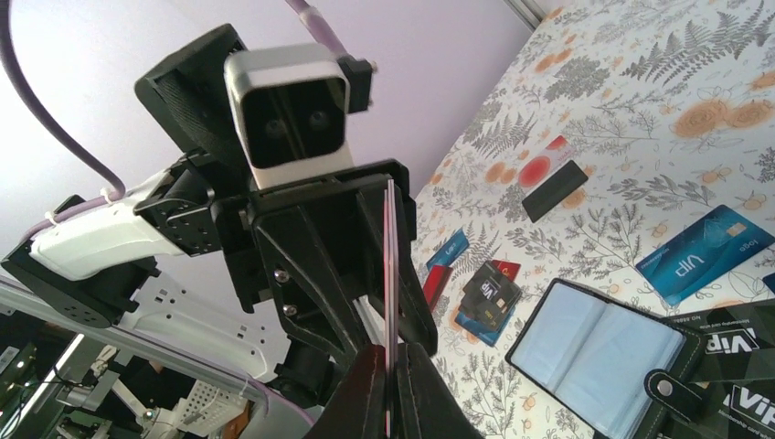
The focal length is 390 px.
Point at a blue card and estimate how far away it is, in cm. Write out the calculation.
Location: (722, 240)
Endpoints: (688, 227), (720, 275)
Span in the image = √((720 - 688)² + (275 - 227)²) = 58 px
Physical span ≈ 5.0 cm
Distance from the camera = focal length · physical span / span in the image = 390 · 5.0 / 58 = 33.6 cm
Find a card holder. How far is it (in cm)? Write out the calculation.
Location: (568, 357)
Endpoints: (573, 410), (630, 307)
Span in the image = √((630 - 573)² + (410 - 307)²) = 118 px
Physical span ≈ 9.9 cm
Distance from the camera = focal length · physical span / span in the image = 390 · 9.9 / 118 = 32.7 cm
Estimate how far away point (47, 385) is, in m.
0.878
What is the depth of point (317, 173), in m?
0.190
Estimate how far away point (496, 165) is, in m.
0.653
